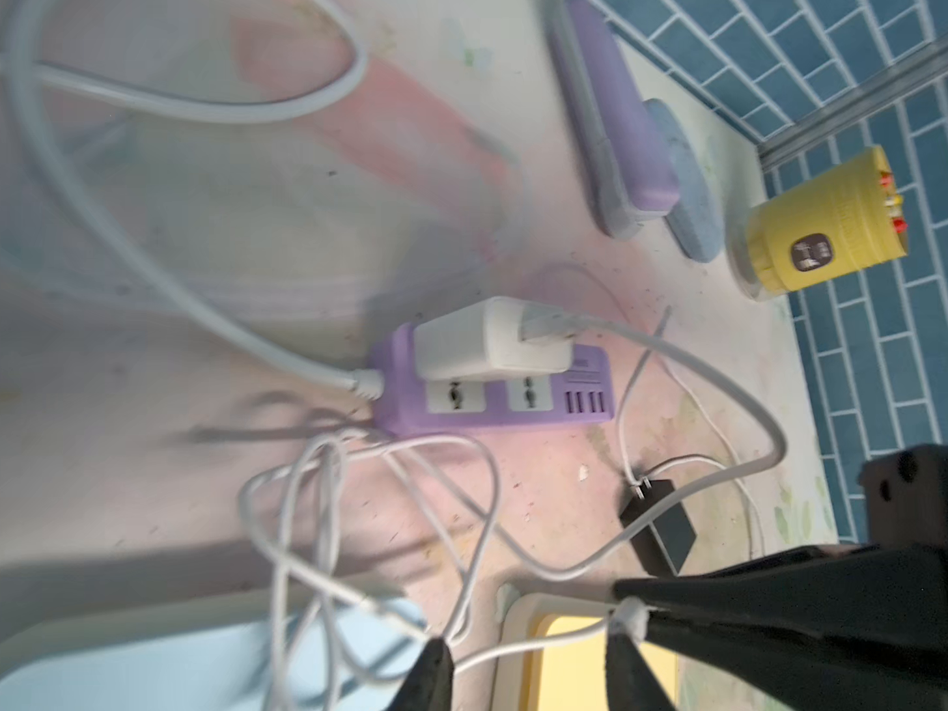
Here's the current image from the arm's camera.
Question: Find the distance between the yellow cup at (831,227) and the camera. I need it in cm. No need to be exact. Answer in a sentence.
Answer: The estimated depth of the yellow cup at (831,227) from the camera is 46 cm.

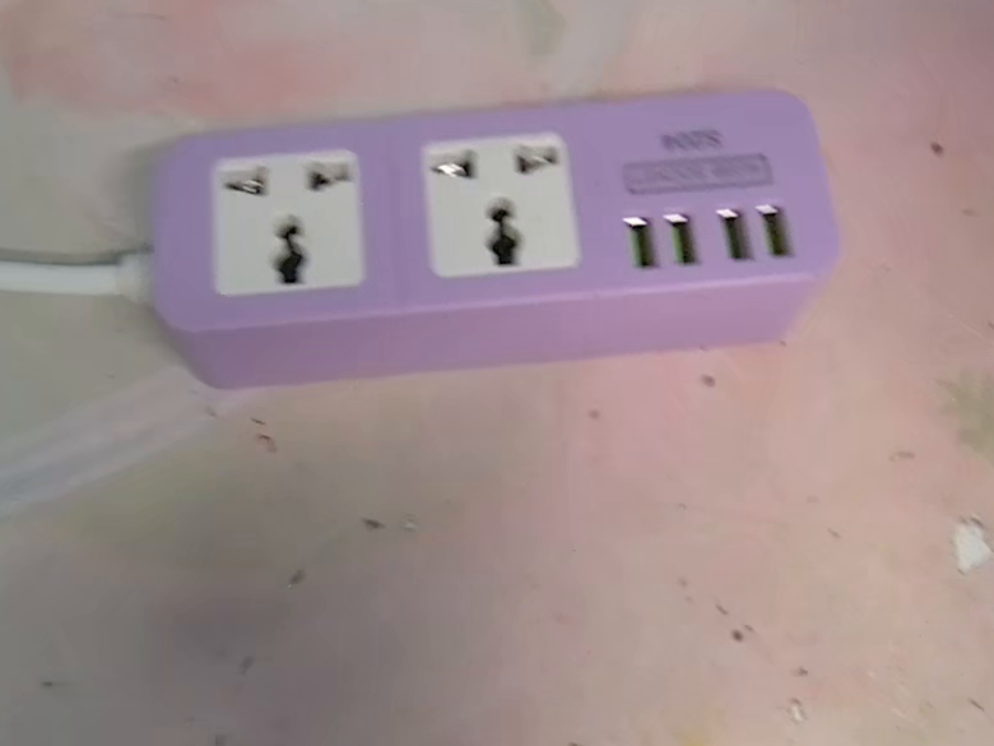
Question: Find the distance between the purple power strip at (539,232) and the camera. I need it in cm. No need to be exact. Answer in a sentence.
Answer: The estimated depth of the purple power strip at (539,232) from the camera is 20 cm.

